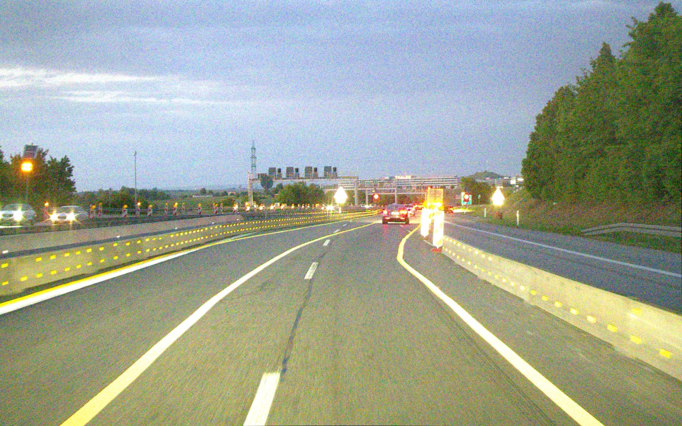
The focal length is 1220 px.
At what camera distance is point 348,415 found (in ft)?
28.1

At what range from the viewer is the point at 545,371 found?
10986 millimetres

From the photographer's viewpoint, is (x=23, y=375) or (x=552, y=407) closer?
(x=552, y=407)

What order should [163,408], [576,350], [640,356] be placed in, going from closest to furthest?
[163,408]
[640,356]
[576,350]

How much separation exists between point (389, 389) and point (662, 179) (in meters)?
52.7

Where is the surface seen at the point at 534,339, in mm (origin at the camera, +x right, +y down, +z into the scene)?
(2151, 1434, 13379)

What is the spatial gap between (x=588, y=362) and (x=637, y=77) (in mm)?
57026

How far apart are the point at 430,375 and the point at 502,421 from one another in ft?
7.50

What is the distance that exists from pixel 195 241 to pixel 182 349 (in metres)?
25.8

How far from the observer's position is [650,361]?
37.2 ft

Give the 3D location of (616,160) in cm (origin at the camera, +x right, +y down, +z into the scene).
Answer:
(1714, -295, 7500)

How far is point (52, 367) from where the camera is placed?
1083 cm

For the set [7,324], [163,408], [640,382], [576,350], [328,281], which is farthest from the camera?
[328,281]

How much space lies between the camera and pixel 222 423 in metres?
8.34

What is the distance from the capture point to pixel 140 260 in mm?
28832

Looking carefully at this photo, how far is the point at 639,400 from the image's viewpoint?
942 cm

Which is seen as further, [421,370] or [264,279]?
[264,279]

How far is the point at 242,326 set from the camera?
14.5 m

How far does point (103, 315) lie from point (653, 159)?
51.5 metres

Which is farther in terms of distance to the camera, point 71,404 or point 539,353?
point 539,353

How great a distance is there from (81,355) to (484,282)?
39.0 ft

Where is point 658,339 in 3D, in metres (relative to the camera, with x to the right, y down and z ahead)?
(2.92, 1.19, 11.11)

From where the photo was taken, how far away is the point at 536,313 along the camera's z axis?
657 inches
